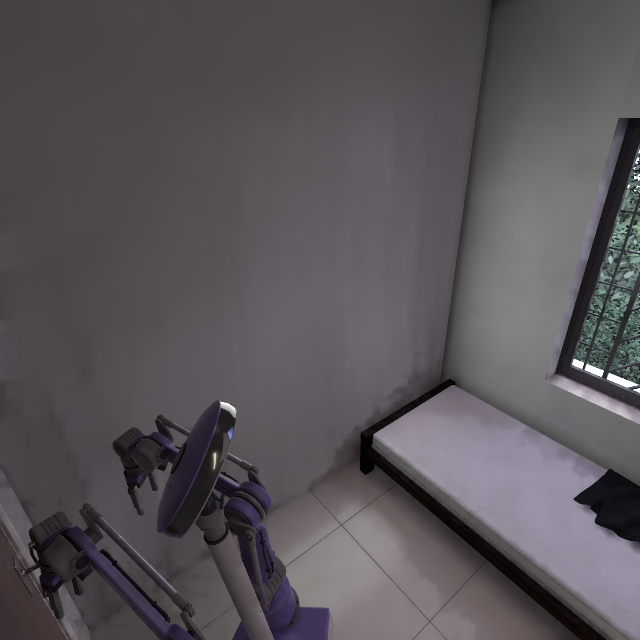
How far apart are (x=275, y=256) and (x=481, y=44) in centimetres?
164.8

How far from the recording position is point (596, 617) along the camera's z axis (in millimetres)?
1714

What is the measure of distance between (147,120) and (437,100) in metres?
1.52

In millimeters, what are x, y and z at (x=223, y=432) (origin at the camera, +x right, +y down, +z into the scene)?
(-164, 192, 700)

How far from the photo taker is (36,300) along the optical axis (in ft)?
4.48

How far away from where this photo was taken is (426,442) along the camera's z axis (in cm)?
256.2

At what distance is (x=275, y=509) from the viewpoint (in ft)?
8.44

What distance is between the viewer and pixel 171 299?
1.66m

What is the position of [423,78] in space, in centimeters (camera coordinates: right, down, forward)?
(51.9, -121.0, 205.7)

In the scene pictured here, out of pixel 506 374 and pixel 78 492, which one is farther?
pixel 506 374

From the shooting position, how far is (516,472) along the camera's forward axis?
7.676 ft

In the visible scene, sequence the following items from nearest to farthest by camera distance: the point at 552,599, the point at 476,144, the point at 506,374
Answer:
the point at 552,599
the point at 476,144
the point at 506,374

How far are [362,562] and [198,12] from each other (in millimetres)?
2600

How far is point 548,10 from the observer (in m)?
1.97

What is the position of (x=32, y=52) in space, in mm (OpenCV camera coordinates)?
(-802, -746, 1146)

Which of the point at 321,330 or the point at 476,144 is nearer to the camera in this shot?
the point at 321,330

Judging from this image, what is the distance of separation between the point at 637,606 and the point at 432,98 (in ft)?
8.21

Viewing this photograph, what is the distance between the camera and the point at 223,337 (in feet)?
6.15

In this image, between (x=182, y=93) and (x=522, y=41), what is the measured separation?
177.8 cm

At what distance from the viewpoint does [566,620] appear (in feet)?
5.88

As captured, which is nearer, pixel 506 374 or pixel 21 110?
pixel 21 110

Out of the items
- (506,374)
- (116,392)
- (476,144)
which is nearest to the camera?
(116,392)

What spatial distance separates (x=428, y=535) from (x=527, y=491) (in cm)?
61.4
